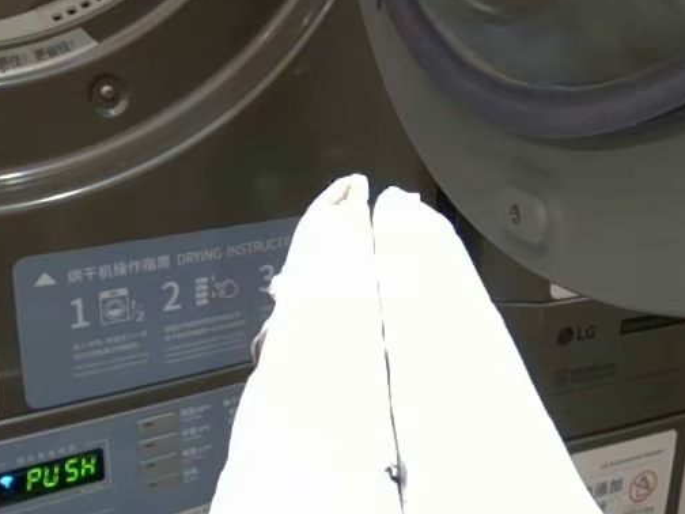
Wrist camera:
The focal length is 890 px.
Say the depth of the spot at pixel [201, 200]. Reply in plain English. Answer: The camera sees the spot at pixel [201, 200] at a depth of 53.8 centimetres.
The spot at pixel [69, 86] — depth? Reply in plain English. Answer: The camera sees the spot at pixel [69, 86] at a depth of 50.9 centimetres.
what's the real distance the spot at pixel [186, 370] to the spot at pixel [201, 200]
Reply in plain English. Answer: Measured in 3D, the distance from the spot at pixel [186, 370] to the spot at pixel [201, 200] is 11.1 centimetres.
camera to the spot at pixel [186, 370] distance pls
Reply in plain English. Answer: Relative to the camera, the spot at pixel [186, 370] sits at a depth of 56.5 centimetres.
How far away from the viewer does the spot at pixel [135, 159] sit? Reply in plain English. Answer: The camera is separated from the spot at pixel [135, 159] by 51.4 centimetres.
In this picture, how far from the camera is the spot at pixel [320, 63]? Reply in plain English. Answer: The spot at pixel [320, 63] lies at roughly 56.3 centimetres from the camera.
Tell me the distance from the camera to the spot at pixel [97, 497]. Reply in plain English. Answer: The range from the camera to the spot at pixel [97, 497] is 55.2 centimetres.
